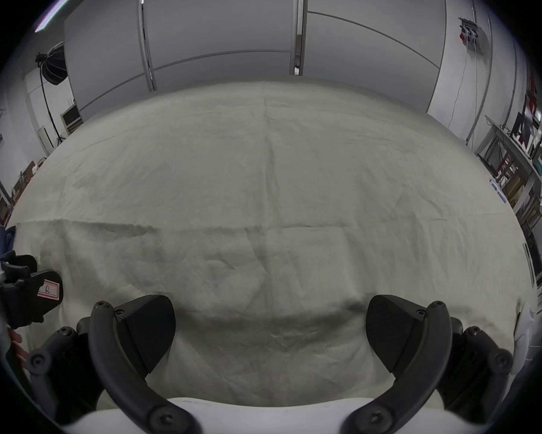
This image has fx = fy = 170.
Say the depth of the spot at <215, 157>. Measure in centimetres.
13.5 centimetres
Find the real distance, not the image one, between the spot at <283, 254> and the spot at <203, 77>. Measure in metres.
1.263 metres
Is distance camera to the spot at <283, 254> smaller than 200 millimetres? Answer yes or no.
yes
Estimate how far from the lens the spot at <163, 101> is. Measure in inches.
11.8 inches
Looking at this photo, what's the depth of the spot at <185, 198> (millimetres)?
107 millimetres
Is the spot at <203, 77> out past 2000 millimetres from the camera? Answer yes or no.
no
